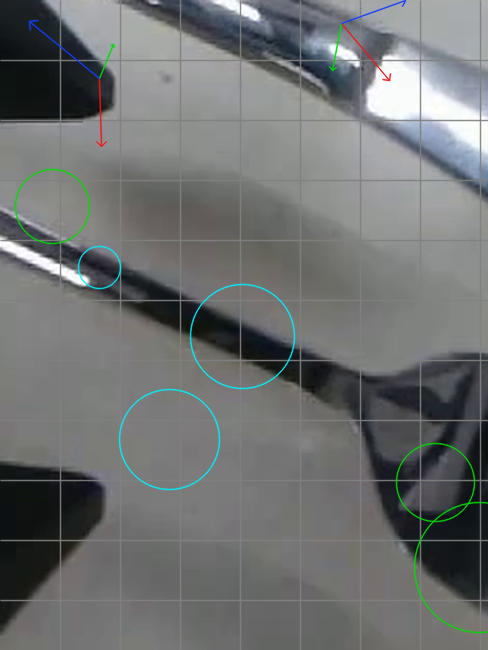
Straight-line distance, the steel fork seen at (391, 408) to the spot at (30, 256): 2.2 in.
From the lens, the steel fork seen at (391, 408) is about 4.7 in away.
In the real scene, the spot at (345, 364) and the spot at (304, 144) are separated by 1.2 in, point to point.
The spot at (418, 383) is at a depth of 4.7 in.
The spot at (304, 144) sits 5.2 in from the camera.
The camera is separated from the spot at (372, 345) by 5.1 in.
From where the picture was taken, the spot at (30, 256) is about 5.7 in away.
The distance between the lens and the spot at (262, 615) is 5.2 in.
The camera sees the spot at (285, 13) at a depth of 5.3 in.
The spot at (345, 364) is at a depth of 5.1 in.
